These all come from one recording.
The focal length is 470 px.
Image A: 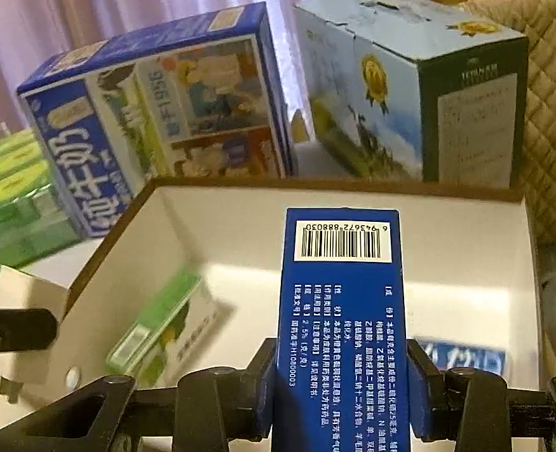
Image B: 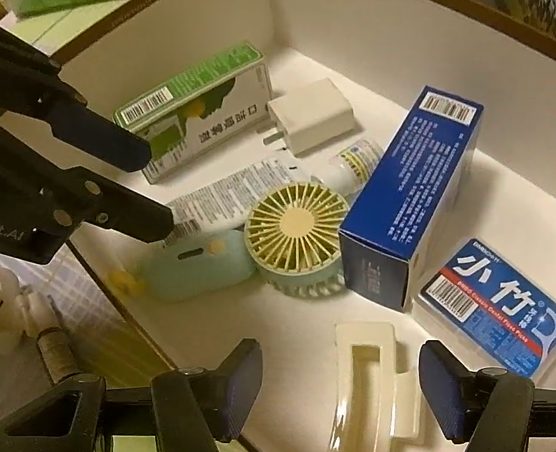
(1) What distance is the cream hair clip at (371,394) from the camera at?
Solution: Close to 24.5 cm.
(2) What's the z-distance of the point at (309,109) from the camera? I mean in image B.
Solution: The depth is 33.2 cm.
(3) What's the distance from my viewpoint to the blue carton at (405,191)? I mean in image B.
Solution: Roughly 23.7 cm from the viewpoint.
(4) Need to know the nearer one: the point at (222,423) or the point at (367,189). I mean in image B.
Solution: It's the point at (222,423).
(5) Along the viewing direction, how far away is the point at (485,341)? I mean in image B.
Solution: 22.1 cm from the camera.
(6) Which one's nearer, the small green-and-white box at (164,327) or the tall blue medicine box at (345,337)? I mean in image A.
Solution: The tall blue medicine box is nearer the lens.
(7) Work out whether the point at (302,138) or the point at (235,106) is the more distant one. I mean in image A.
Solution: It's the point at (302,138).
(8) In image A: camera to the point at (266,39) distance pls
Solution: Roughly 43.9 cm from the viewpoint.
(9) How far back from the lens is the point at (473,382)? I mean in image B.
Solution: Close to 9.2 cm.
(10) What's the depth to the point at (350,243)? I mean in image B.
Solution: That's 23.4 cm.
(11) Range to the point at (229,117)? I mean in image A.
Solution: 47.5 cm.
